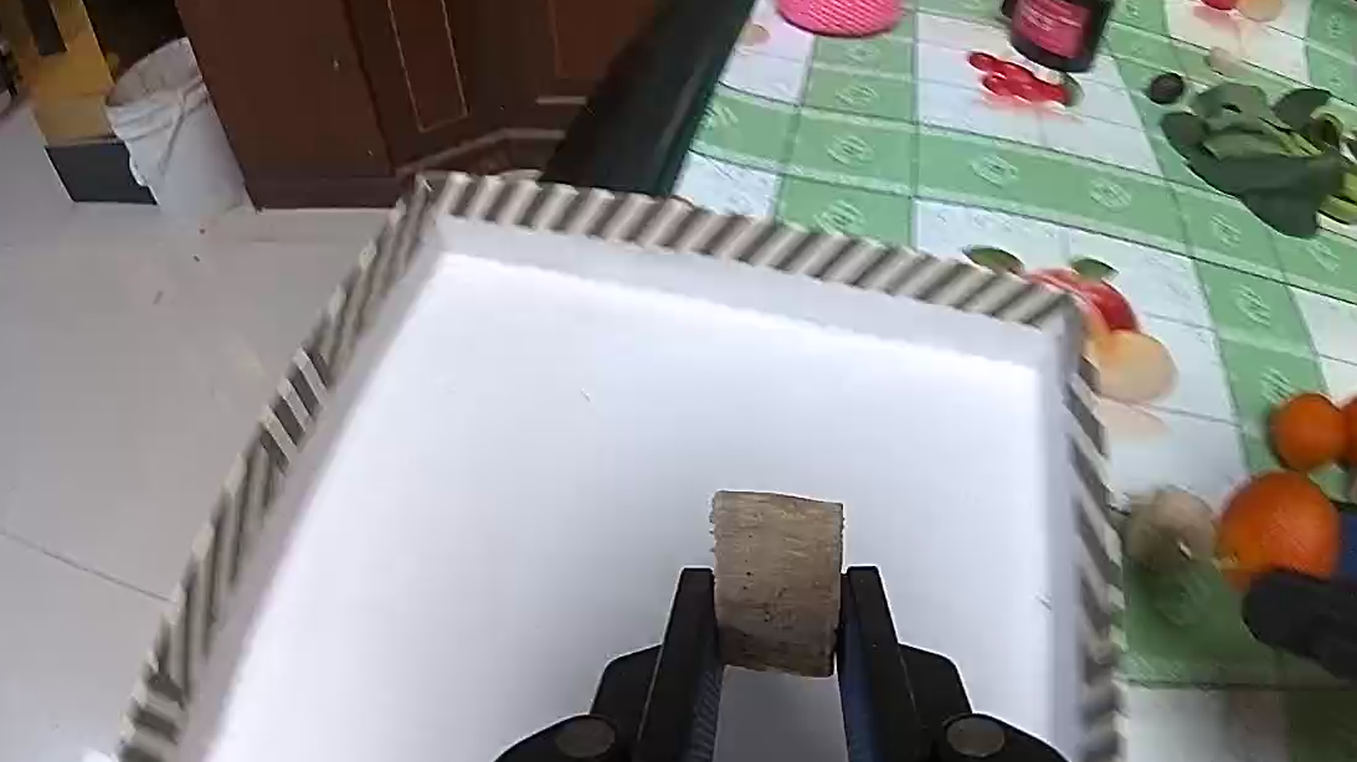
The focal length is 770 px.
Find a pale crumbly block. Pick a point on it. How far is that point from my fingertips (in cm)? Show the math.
Where the fingertips would meet: pixel (776, 591), depth ≈ 13.1 cm
Pale crumbly block: pixel (775, 545), depth ≈ 11.0 cm
Forward = object depth - fingertip depth = 11.0 - 13.1 = -2.1 cm
Right of the fingertips ≈ 0.0 cm
Down from the fingertips ≈ -1.3 cm
Straight-line distance = √(forward² + right² + down²) = √((-2.1)² + 0.0² + (-1.3)²) = 2.5 cm
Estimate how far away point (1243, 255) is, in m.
0.320
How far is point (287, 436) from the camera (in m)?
0.172
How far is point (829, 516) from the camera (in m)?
0.111
